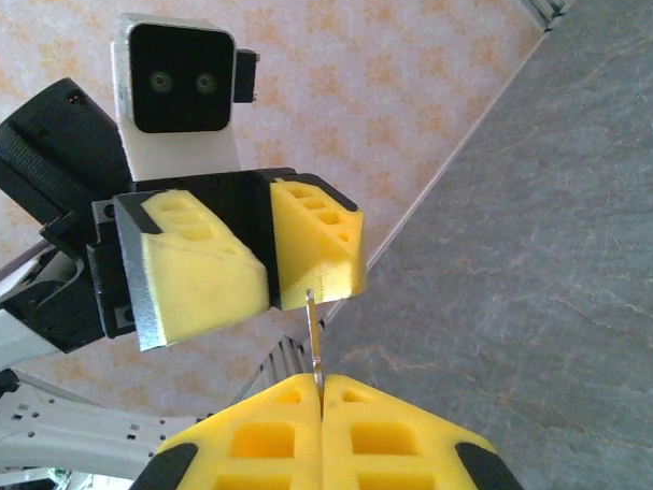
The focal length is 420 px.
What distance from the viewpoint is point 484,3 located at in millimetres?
680

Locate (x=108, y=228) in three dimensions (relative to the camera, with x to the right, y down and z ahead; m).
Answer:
(-0.091, -0.007, 0.175)

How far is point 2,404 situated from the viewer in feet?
1.254

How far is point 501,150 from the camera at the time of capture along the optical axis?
0.560 m

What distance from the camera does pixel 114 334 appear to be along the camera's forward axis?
0.181 m

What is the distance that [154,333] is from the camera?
0.431 feet

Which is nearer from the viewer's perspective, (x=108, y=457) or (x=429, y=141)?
(x=108, y=457)

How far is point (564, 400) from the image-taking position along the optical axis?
0.322 m

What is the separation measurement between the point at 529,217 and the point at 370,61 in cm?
37.2

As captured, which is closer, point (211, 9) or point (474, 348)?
point (474, 348)

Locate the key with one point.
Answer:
(315, 344)

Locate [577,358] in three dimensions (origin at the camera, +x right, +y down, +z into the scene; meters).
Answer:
(0.198, 0.090, 0.331)

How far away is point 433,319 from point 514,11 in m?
0.557

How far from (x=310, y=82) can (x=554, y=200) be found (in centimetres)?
40.2

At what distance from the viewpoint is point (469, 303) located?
456 mm

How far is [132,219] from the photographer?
12.9cm

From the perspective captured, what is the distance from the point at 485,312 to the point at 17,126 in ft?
1.345

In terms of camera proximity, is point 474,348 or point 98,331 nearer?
point 98,331
